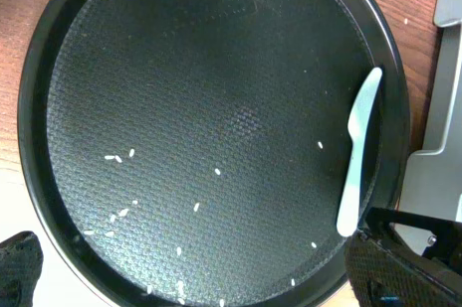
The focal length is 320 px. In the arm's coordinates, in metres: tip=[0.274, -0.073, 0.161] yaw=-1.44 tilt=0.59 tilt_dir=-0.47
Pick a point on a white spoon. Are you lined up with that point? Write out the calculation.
White spoon: at (363, 103)
Going straight down, the gripper lands at: (116, 179)
Gap right in the picture ≈ 0.246 m
Gap up in the picture ≈ 0.070 m
Picture right, in the arm's axes = (cos(yaw), sin(yaw)) = (cos(-1.44), sin(-1.44)) = (0.130, -0.991)
Picture up, in the arm's axes = (-sin(yaw), cos(yaw)) = (0.991, 0.130)
Move = gap right * picture right + gap up * picture up = 0.246 * (0.130, -0.991) + 0.070 * (0.991, 0.130) = (0.101, -0.235) m
New position = tip + move = (0.274, -0.073) + (0.101, -0.235) = (0.375, -0.308) m
Distance to move = sqrt(0.101^2 + (-0.235)^2) = 0.256 m
Lined up (within 0.02 m)? 0.256 >= 0.02, so no
